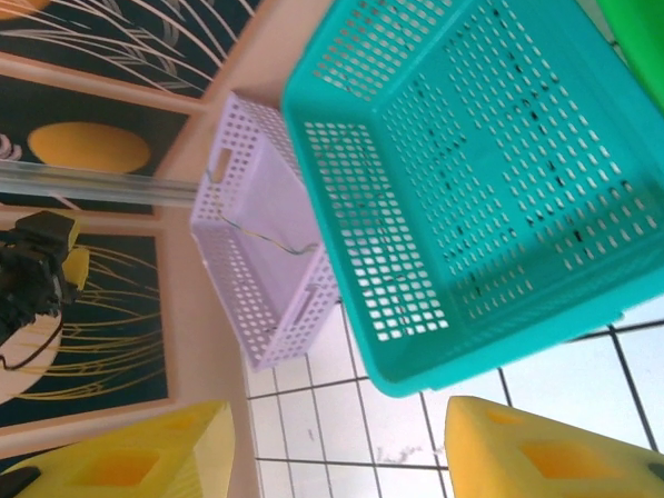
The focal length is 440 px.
Which is more close to camera, pixel (519, 193) or pixel (491, 366)?

Pixel (491, 366)

Which is closer to where the photo was taken from, pixel (435, 308) or pixel (129, 372)?

Pixel (435, 308)

From pixel (491, 366), how far is pixel (435, 308)? In mm, please.

Approx. 139 millimetres

Which is nearer in depth, pixel (260, 492) or pixel (654, 46)?

Pixel (654, 46)

Less than 900 millimetres between the lens and pixel (159, 36)? Yes or no?

Yes

